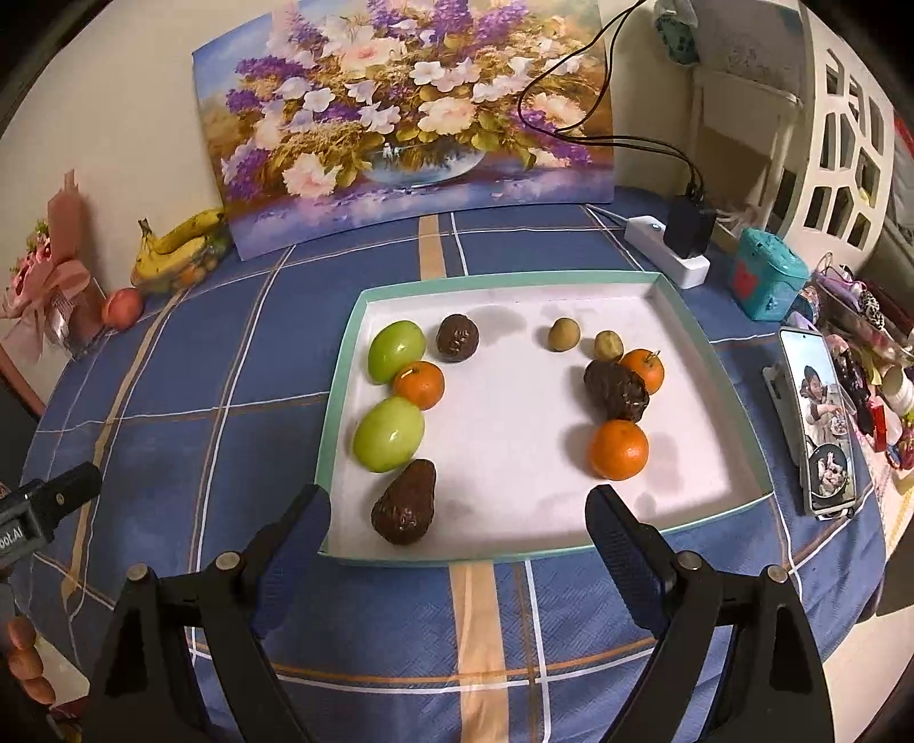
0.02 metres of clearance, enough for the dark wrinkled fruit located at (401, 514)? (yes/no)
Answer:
No.
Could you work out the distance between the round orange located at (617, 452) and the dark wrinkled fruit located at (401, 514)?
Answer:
They're about 0.127 metres apart.
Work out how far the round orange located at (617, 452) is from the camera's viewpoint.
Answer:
Its depth is about 0.187 metres.
